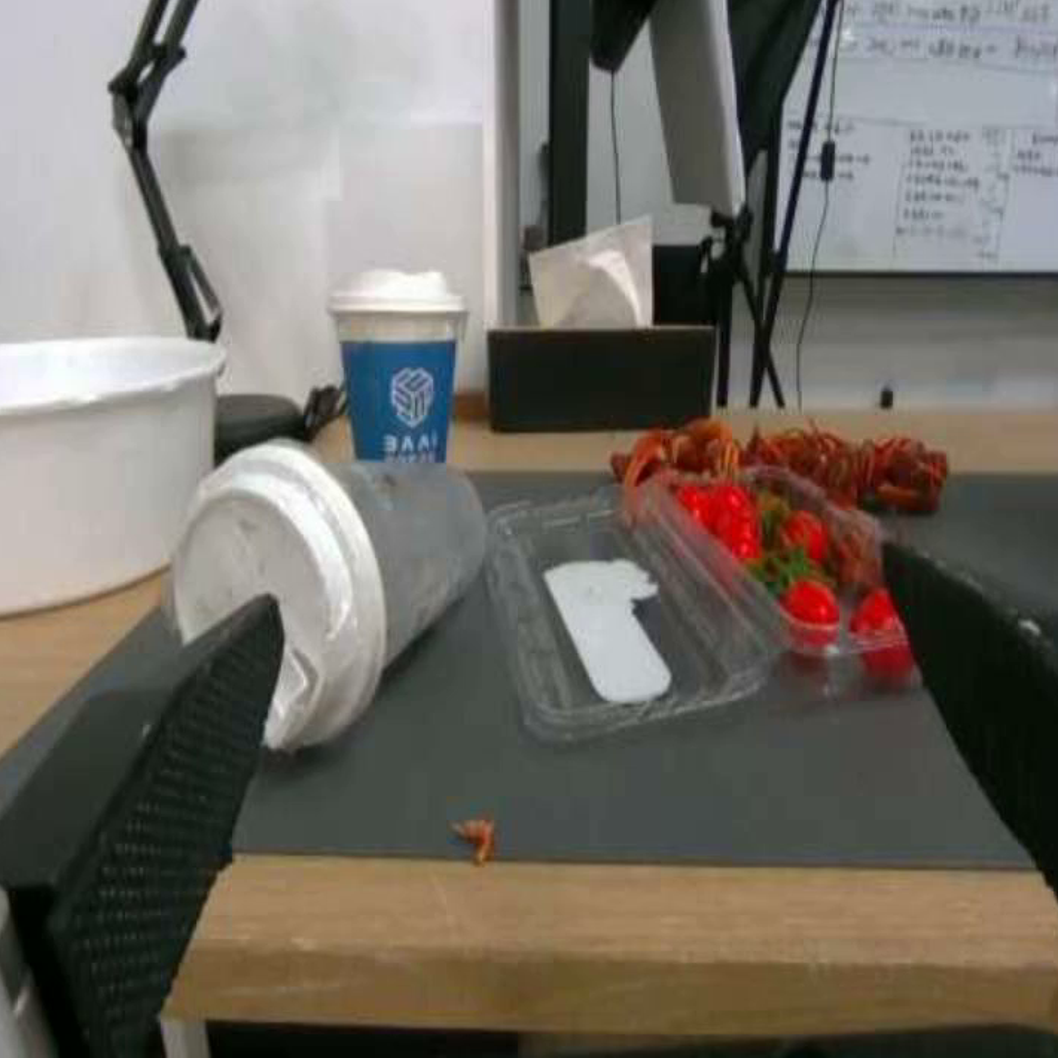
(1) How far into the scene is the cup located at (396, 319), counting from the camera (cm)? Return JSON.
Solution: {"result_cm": 43.3}
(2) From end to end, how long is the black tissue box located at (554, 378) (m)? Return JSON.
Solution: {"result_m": 0.223}
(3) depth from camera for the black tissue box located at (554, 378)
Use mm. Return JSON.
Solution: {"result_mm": 717}
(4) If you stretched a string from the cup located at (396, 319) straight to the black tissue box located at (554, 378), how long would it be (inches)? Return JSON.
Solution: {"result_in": 12.0}
